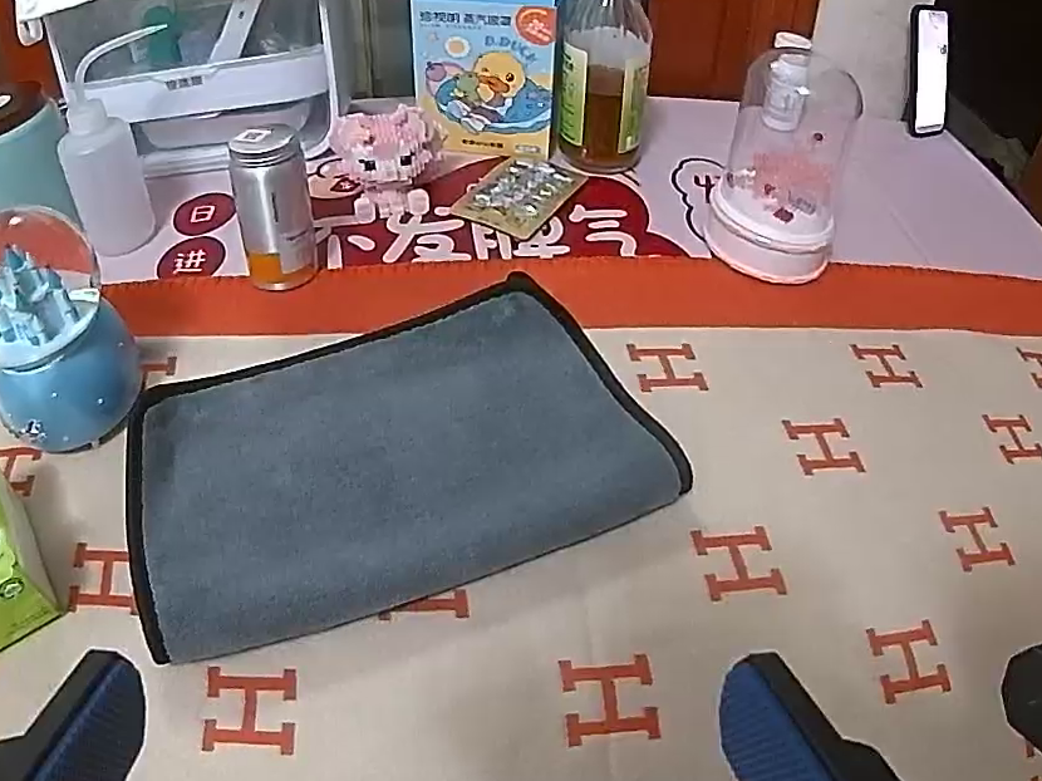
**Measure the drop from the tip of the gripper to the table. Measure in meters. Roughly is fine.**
0.22

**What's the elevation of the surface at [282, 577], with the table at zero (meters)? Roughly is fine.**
0.02

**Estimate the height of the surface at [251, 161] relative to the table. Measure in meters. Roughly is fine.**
0.10

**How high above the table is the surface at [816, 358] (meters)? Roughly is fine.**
0.00

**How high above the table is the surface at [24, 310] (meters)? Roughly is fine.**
0.10

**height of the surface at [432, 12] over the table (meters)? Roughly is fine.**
0.13

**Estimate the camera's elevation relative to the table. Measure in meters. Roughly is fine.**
0.35

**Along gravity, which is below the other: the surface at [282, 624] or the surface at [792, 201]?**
surface at [282, 624]

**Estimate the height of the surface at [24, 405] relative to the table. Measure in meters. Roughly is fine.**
0.05

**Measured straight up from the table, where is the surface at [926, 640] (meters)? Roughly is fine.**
0.00

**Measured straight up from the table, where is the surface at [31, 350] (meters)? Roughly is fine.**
0.07

